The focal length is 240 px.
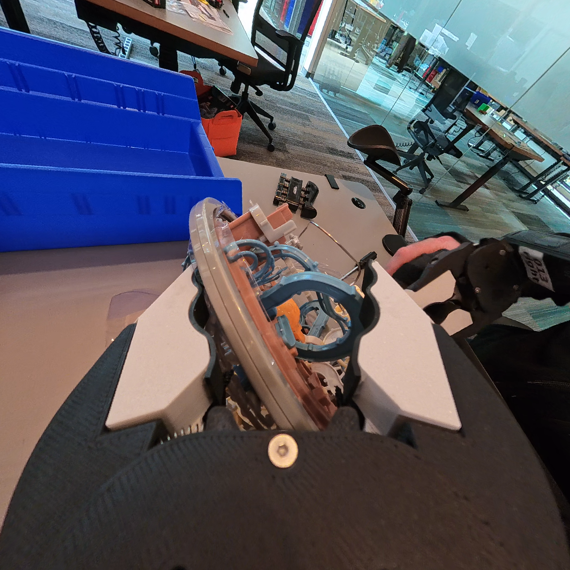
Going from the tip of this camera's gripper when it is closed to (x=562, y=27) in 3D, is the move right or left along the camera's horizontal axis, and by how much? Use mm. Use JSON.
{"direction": "right", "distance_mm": 1491}

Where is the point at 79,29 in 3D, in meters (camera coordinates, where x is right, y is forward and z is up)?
(-1.655, 1.922, 2.051)

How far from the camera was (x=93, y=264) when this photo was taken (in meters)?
0.25

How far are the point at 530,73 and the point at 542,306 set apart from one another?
1919 mm

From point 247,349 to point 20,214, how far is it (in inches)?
9.50

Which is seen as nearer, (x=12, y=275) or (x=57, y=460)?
(x=57, y=460)

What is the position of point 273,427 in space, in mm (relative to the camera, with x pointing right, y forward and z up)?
(-5, 115, -68)

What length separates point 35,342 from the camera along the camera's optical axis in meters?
0.20

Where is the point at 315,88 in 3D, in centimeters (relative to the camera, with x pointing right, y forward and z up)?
(41.7, 330.7, 271.6)

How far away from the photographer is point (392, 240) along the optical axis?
0.47 m

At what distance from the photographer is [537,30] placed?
137.6 cm

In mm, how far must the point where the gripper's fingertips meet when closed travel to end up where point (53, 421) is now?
120

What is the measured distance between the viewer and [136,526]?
0.04m

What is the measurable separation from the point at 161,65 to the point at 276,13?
122.2 cm

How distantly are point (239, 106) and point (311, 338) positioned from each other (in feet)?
7.26

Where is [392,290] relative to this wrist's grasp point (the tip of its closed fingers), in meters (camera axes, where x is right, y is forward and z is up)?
(0.047, -0.048, -0.018)

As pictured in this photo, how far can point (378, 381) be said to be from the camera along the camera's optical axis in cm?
6.6

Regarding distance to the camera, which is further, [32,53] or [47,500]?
[32,53]

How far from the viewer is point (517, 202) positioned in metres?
3.82

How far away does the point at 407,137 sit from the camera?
11.063 ft

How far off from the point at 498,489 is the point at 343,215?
1.508ft

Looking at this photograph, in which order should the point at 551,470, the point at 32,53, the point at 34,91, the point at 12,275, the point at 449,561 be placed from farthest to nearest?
the point at 551,470
the point at 34,91
the point at 32,53
the point at 12,275
the point at 449,561

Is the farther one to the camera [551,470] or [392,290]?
[551,470]

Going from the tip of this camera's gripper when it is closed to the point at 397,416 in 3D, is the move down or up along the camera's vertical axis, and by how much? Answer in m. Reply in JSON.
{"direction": "down", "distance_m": 0.048}

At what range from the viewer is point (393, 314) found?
0.09 meters

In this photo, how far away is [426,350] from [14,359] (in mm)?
282

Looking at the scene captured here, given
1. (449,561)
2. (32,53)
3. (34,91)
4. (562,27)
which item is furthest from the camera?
(562,27)
